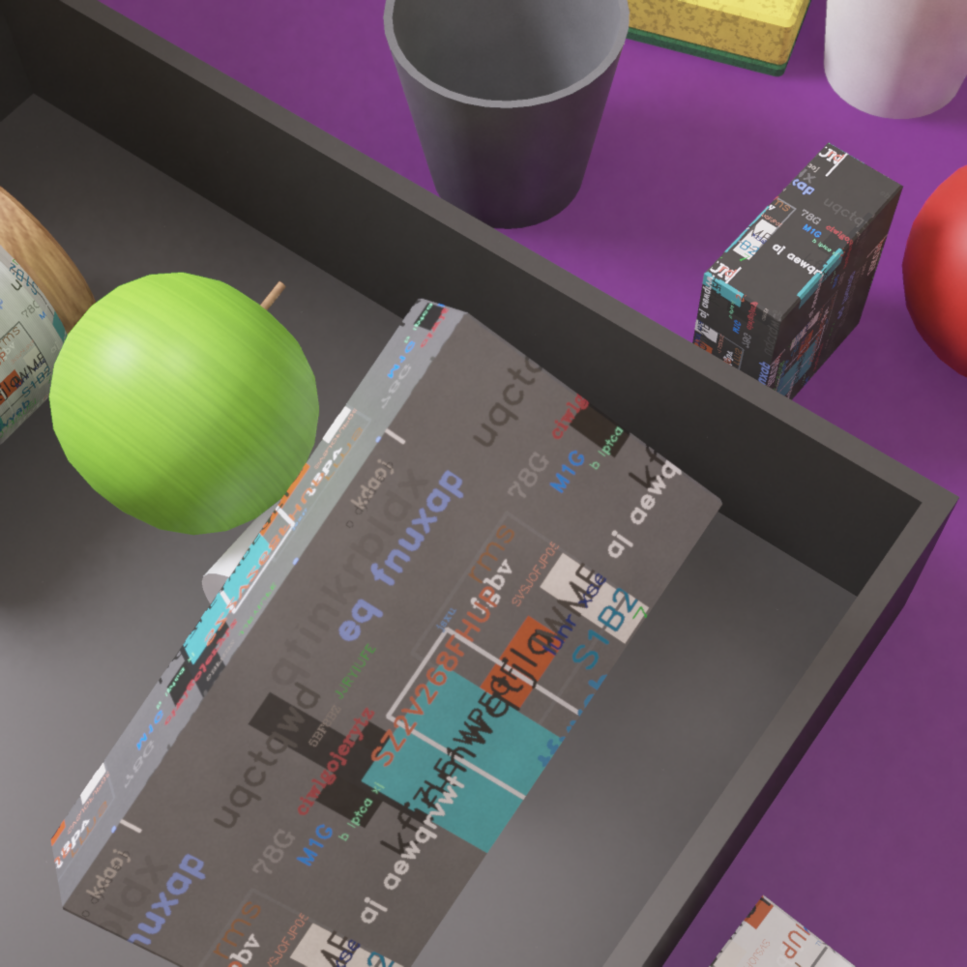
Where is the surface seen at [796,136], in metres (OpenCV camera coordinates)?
(0.123, -0.136, 0.621)

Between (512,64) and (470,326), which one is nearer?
(470,326)

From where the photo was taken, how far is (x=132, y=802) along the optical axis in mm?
367

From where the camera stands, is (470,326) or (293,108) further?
(293,108)

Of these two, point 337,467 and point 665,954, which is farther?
point 665,954

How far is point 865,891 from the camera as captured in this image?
47.7 centimetres

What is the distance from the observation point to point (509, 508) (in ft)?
1.26

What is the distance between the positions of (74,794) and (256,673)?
6.04 inches

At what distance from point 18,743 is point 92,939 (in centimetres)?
6.9

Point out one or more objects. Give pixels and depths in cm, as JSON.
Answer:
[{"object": "box", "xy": [799, 273], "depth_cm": 49.3}]

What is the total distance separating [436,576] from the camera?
14.97 inches

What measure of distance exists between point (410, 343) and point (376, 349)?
0.18m

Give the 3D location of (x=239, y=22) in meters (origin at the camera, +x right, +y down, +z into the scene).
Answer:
(-0.101, -0.191, 0.657)

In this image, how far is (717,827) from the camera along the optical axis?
1.350 feet

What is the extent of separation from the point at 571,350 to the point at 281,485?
115mm

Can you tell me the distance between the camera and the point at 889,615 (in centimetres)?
47.8

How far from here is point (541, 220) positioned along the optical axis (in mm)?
602

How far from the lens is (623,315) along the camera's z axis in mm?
490
